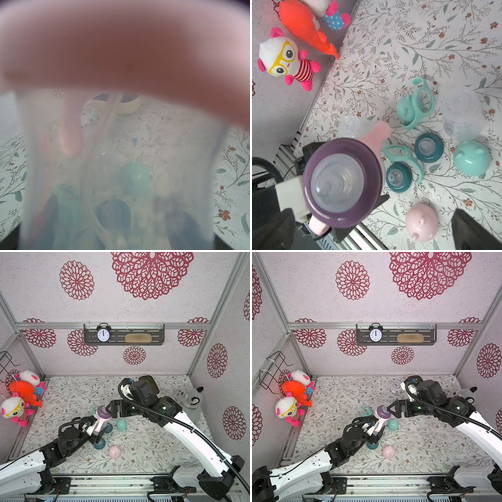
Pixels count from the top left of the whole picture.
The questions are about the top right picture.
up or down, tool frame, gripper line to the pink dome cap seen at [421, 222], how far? 21.4 cm down relative to the gripper axis.
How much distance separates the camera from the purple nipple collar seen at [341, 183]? 11.3 cm or so.
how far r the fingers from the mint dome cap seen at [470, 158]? The fingertips are 28.1 cm from the mint dome cap seen at [470, 158].
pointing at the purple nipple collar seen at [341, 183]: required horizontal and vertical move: Slide 2.3 cm to the left and 0.5 cm up.
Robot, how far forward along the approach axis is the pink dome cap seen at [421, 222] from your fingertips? I'd say 14.8 cm.
